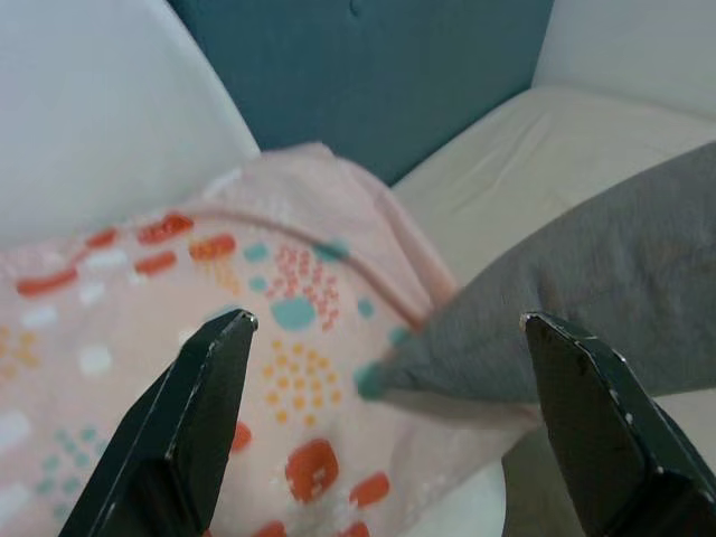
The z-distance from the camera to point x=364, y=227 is 40.5 centimeters.
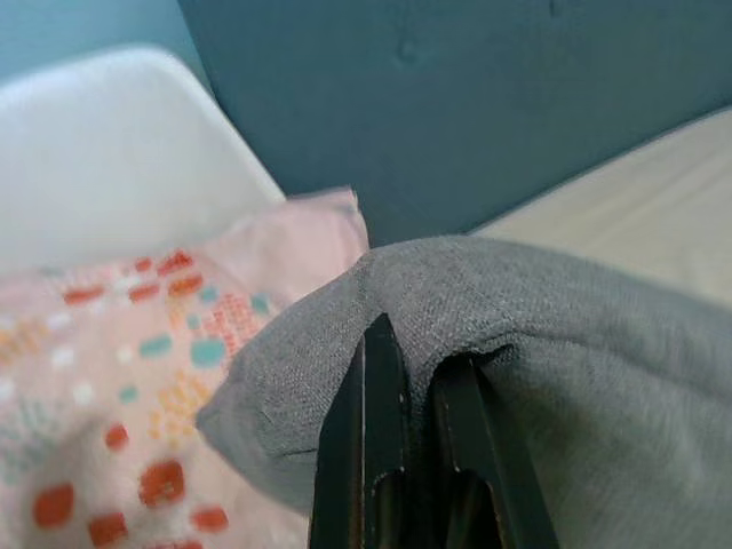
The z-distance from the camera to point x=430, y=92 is 60.8 centimeters.
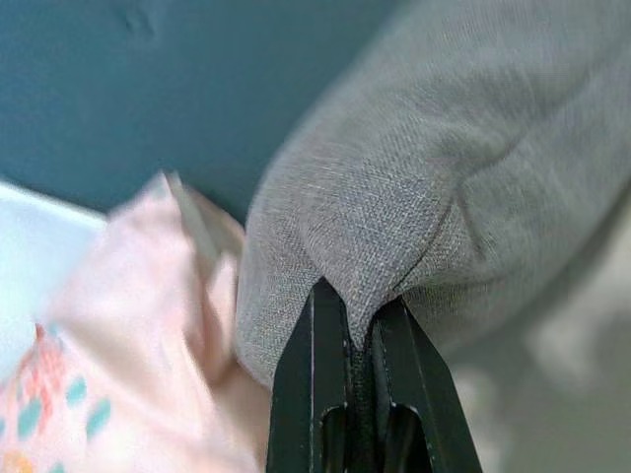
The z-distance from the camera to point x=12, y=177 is 45.0 centimeters.
